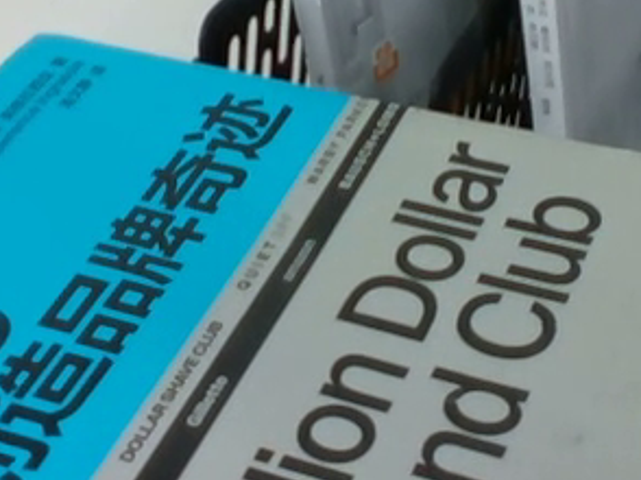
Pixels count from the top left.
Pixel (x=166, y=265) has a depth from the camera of 12.9 inches.
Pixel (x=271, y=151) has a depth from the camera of 14.2 inches.
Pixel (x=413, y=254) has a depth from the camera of 12.7 inches.
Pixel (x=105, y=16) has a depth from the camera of 24.5 inches.
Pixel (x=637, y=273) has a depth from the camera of 12.1 inches.
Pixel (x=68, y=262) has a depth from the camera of 13.0 inches.
